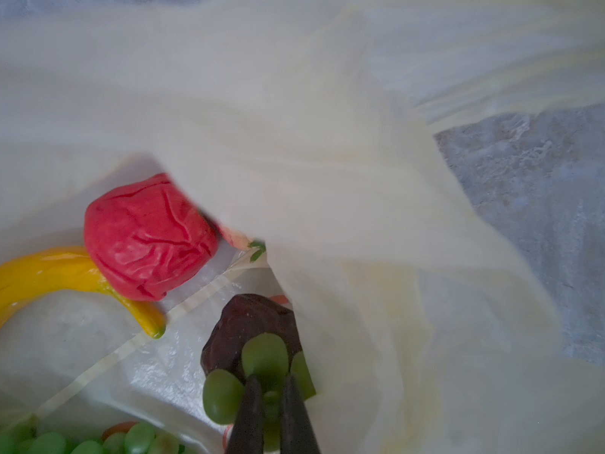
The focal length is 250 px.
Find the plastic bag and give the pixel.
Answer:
(316, 157)

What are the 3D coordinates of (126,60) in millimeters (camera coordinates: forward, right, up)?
(196, -142, 125)

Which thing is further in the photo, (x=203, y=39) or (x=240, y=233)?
(x=203, y=39)

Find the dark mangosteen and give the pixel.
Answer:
(245, 326)

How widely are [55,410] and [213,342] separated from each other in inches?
6.16

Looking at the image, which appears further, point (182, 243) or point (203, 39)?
point (203, 39)

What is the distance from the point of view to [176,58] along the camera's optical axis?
20.0 cm

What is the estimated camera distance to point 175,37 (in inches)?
7.97

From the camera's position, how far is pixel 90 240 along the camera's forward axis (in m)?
0.13

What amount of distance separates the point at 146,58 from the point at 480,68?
0.895 feet

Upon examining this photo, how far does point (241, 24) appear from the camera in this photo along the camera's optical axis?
0.21 metres

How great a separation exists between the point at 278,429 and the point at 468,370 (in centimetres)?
19.2

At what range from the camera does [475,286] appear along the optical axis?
0.683 feet

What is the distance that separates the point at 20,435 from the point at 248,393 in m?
0.20

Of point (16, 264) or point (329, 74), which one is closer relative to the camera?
point (16, 264)

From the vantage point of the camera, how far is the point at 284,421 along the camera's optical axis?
66 millimetres

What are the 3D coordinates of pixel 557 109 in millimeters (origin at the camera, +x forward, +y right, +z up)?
(236, 206, 88)

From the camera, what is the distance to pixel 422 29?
23.1 centimetres

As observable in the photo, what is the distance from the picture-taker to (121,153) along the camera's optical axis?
186 millimetres
